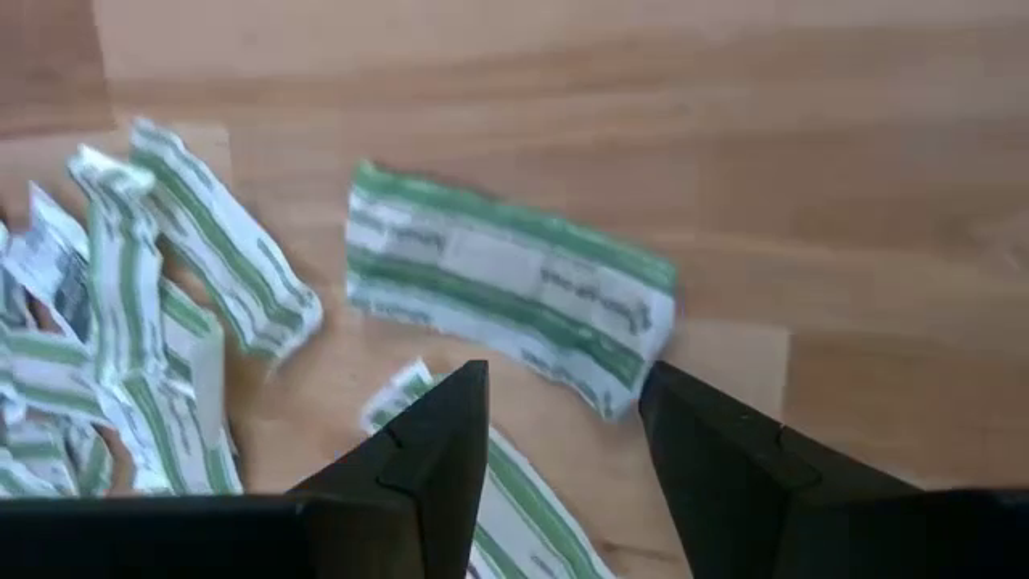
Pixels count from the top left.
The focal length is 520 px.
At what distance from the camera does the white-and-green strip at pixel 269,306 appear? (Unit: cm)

13.9 centimetres from the camera.

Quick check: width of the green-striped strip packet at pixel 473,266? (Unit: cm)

About 3.2 centimetres across.

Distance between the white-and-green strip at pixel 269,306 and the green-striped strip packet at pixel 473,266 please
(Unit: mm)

Around 63 millimetres, point to point.

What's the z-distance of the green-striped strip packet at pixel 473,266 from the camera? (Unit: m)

Around 0.115 metres.

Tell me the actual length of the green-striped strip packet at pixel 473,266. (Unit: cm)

Maybe 7.8 centimetres.

